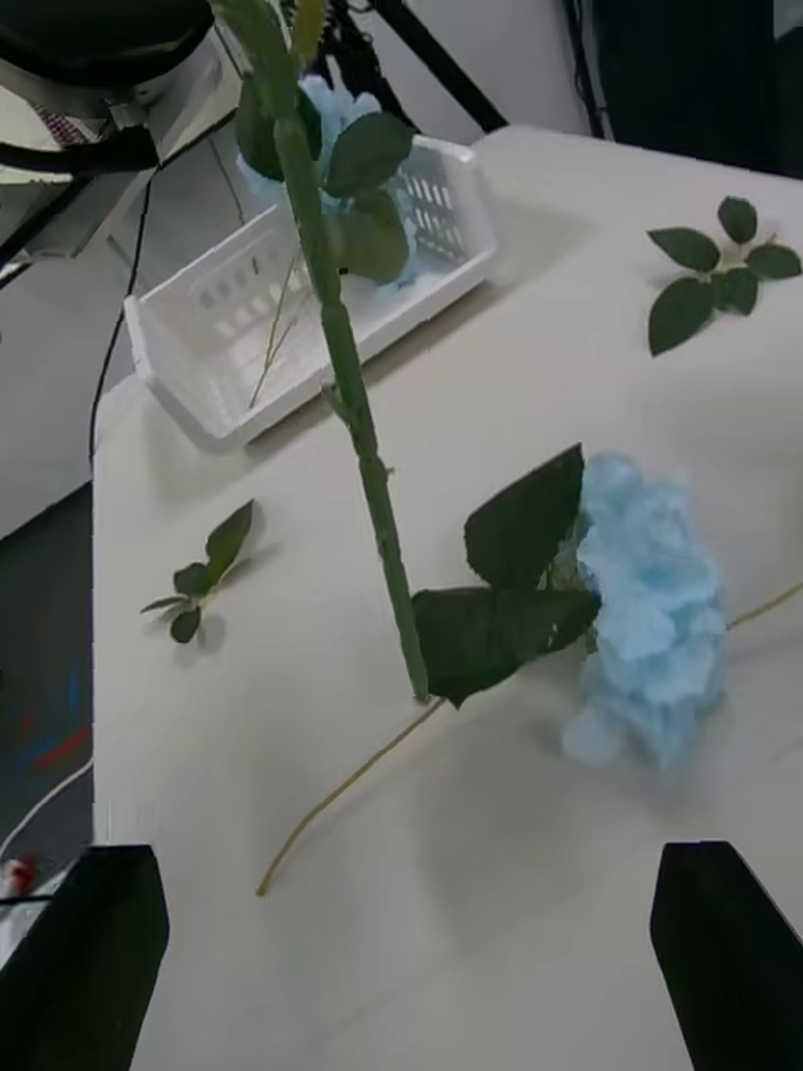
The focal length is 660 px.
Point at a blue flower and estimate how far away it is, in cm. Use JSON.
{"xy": [659, 626], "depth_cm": 28.0}
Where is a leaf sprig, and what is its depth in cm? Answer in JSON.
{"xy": [718, 280], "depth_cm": 49.4}
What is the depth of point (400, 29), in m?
1.060
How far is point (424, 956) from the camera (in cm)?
30.0
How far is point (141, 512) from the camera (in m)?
0.679
